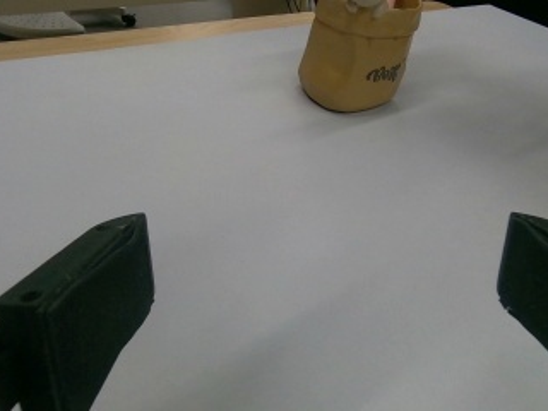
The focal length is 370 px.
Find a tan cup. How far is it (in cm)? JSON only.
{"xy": [357, 47], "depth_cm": 25.9}
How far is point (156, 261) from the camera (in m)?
0.176
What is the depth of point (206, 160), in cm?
23.5
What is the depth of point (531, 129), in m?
0.312
